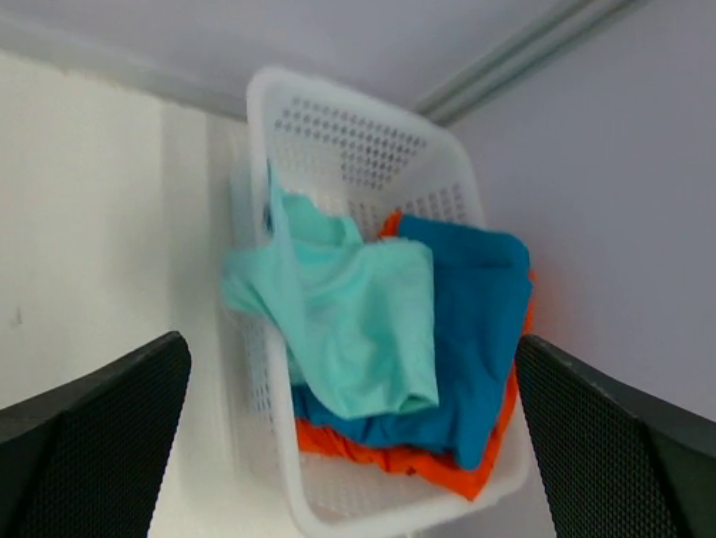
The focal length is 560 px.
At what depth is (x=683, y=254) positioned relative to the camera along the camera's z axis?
1.373 feet

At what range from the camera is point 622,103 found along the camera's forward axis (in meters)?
0.464

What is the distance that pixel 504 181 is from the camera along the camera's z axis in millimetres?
548

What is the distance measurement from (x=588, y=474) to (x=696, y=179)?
1.285 feet

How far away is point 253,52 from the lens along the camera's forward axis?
497 mm

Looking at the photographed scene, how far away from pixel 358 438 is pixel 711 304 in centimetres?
28.1

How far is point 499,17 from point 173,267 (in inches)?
13.84

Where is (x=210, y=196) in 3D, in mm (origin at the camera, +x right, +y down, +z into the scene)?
(-127, -62, 482)

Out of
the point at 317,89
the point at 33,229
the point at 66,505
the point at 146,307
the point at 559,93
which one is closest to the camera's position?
the point at 66,505

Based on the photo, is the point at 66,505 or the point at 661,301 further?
the point at 661,301

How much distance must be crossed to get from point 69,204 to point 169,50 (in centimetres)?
16.6

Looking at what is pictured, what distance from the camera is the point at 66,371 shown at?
369mm

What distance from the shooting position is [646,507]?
0.082 metres

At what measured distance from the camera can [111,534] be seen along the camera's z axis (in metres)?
0.104

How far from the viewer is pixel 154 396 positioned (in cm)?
12.5

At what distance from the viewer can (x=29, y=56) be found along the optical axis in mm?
425

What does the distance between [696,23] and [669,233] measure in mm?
161

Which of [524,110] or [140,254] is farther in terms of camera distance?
[524,110]

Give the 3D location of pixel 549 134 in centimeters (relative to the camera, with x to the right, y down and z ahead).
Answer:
(17.7, -12.3, 51.5)

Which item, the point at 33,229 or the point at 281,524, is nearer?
the point at 33,229

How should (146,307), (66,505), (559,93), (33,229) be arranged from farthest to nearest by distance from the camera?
(559,93) > (146,307) > (33,229) > (66,505)

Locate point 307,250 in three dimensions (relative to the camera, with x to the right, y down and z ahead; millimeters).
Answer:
(-42, -15, 459)

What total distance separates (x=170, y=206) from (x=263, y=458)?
0.213 m
